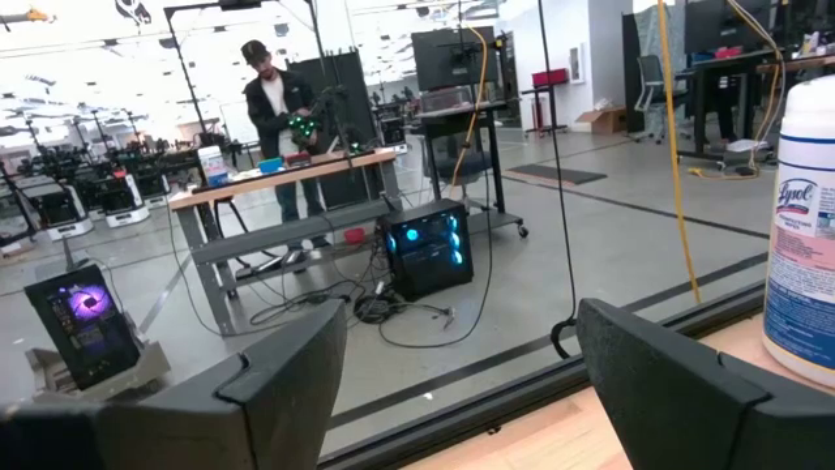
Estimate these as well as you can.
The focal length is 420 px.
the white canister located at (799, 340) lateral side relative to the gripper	Right
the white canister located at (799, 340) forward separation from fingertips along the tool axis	4 cm
